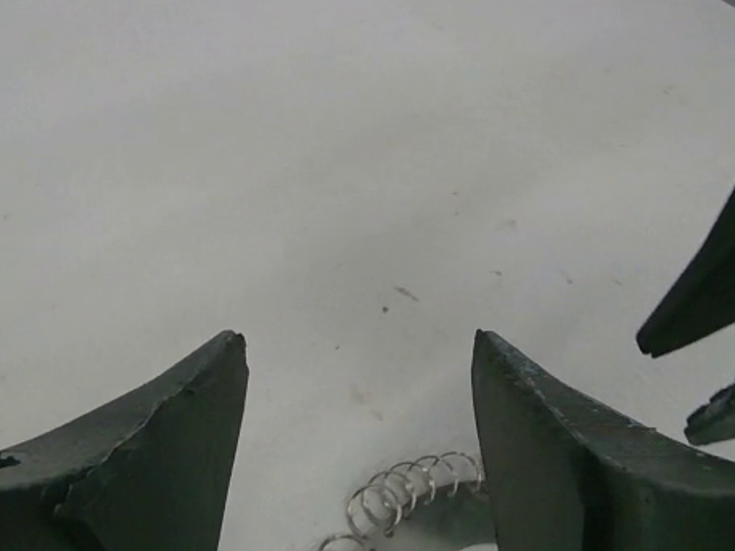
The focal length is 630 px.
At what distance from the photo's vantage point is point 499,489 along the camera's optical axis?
0.120m

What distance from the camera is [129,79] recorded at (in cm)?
41.4

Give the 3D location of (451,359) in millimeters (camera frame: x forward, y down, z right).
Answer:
(324, 43, 43)

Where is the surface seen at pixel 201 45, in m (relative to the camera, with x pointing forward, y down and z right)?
(0.446, -0.164, -0.118)

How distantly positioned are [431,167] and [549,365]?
14.8cm

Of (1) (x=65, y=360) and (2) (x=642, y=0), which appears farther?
(2) (x=642, y=0)

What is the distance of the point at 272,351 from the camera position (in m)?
0.312

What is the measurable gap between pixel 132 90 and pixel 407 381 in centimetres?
26.4

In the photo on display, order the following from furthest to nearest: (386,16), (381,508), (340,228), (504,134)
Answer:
(386,16)
(504,134)
(340,228)
(381,508)

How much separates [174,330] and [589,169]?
0.288 metres

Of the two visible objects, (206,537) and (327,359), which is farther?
(327,359)

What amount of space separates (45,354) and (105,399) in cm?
3.8

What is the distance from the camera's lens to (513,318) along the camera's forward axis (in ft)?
1.128

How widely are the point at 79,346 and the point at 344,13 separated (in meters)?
0.333

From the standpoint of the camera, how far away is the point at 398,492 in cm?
28.0

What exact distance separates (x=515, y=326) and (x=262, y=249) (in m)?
0.144

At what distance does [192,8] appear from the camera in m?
0.470

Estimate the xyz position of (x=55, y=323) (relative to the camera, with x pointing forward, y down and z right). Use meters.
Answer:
(0.304, 0.023, -0.152)

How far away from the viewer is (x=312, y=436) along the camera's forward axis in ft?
0.950

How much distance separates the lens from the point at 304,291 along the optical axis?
335 millimetres

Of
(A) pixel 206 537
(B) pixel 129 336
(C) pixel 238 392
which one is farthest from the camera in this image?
(B) pixel 129 336

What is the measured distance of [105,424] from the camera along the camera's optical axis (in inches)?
3.48

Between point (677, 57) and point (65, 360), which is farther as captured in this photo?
point (677, 57)
